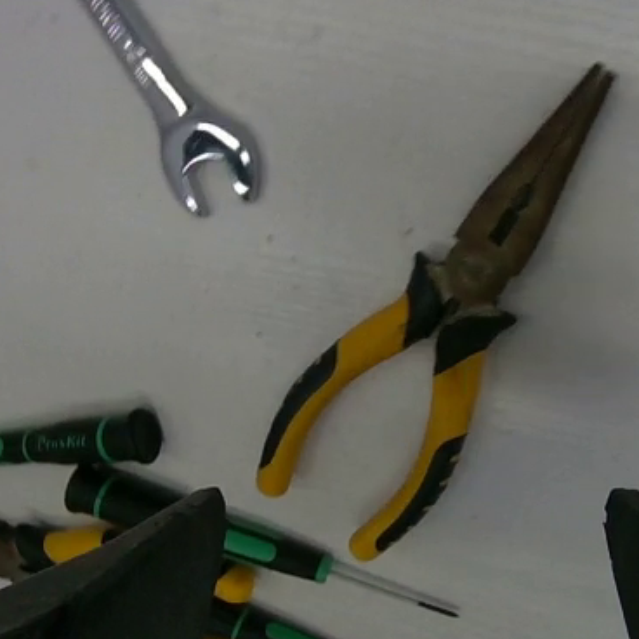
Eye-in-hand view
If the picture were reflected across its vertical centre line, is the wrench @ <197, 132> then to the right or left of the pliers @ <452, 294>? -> right
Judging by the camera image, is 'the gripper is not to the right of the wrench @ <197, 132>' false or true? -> false
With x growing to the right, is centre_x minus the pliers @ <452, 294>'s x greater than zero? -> no
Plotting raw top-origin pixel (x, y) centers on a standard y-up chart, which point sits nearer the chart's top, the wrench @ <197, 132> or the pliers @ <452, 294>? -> the pliers
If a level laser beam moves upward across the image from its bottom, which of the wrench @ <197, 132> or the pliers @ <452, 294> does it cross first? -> the pliers
